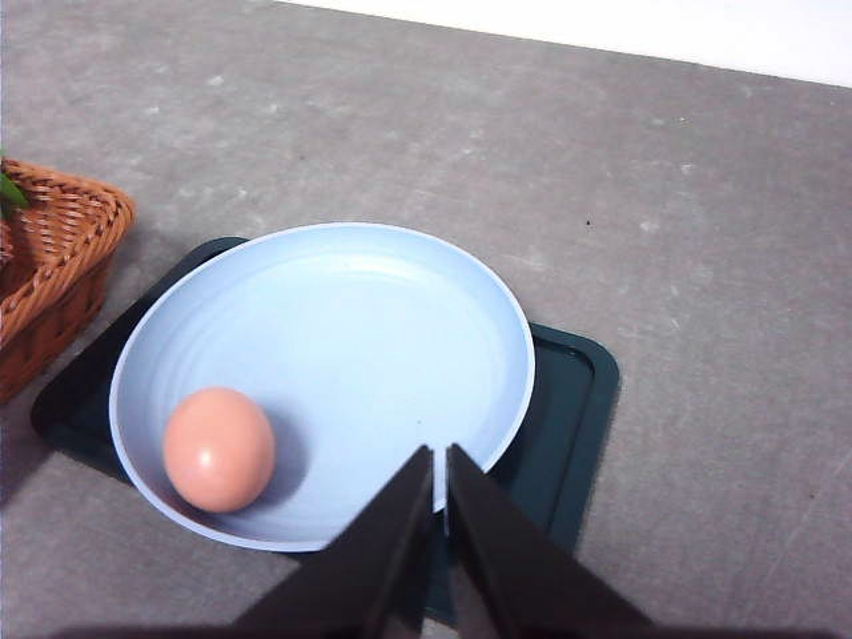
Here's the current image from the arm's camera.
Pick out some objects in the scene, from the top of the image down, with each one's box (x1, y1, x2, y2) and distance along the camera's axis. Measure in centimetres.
brown wicker basket: [0, 158, 134, 405], 35.8 cm
light blue plate: [109, 224, 534, 551], 32.3 cm
black tray: [31, 237, 619, 622], 27.8 cm

